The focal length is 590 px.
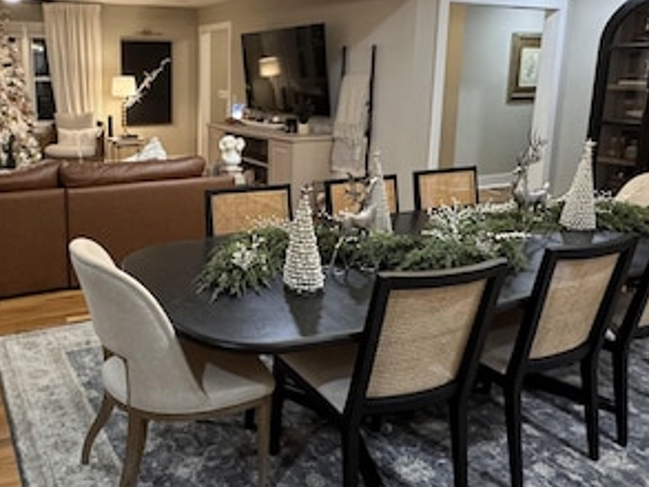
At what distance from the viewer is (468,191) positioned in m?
3.67

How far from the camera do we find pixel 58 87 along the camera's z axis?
7.13 m

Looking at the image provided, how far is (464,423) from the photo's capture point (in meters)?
2.17

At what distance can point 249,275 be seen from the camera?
2068 millimetres

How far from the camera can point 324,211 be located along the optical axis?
278 cm

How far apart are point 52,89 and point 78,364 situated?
5.67 metres

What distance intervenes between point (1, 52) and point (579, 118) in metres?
5.37

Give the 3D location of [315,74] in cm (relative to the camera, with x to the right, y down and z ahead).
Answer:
(-13, -175, 600)

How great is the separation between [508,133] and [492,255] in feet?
19.1

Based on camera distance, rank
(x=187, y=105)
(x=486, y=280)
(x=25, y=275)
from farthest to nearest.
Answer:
1. (x=187, y=105)
2. (x=25, y=275)
3. (x=486, y=280)

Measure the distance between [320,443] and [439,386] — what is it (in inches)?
25.8

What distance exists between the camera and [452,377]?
210cm

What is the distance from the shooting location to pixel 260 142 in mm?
6494

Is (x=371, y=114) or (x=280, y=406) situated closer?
(x=280, y=406)

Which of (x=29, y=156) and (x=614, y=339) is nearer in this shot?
(x=614, y=339)

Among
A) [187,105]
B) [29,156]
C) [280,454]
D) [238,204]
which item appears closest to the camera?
[280,454]

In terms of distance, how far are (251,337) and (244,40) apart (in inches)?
229

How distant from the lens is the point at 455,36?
6.97 metres

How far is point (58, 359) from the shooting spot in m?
2.82

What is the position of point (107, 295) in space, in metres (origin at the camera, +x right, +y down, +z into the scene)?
(-0.63, 0.15, 1.63)

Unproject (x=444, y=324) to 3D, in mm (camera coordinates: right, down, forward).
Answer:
(325, 227, 1929)

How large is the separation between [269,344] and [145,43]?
7.34 meters

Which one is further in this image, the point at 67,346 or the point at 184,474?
the point at 67,346
